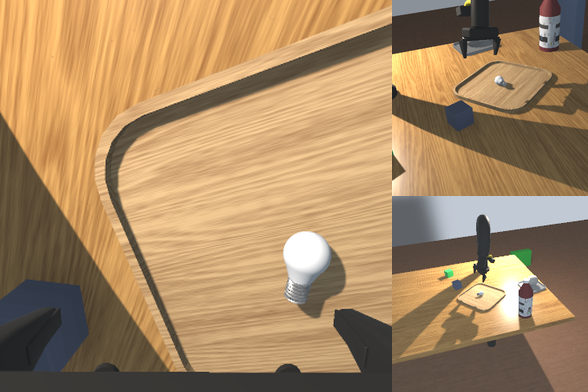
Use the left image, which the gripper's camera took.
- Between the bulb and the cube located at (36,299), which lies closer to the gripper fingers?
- the bulb
